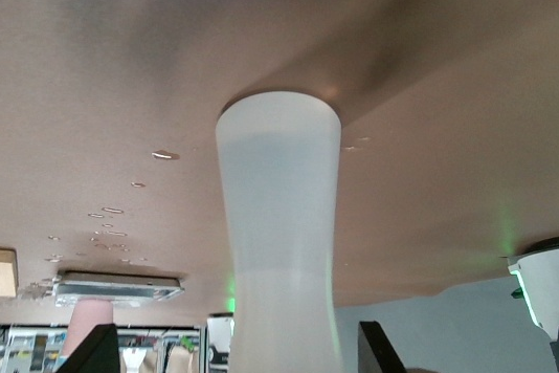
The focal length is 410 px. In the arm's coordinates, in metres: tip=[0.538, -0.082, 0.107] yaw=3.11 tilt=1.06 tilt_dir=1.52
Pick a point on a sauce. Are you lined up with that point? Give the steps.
Sauce: pixel (278, 272)
Where the gripper would land, going straight down: (247, 89)
Gap right in the picture ≈ 0.016 m
Gap up in the picture ≈ -0.013 m
Picture right, in the arm's axes = (cos(yaw), sin(yaw)) = (cos(3.11), sin(3.11)) = (-1.000, 0.032)
Picture up, in the arm's axes = (-sin(yaw), cos(yaw)) = (-0.032, -1.000)
Move = gap right × picture right + gap up × picture up = 0.016 × (-1.000, 0.032) + (-0.013) × (-0.032, -1.000) = (-0.016, 0.014) m
Goal = tip + move = (0.538, -0.082) + (-0.016, 0.014) = (0.522, -0.068) m
Length of the move = √((-0.016)² + 0.014²) = 0.021 m
Lined up (within 0.02 m)? 0.021 ≥ 0.02, so no
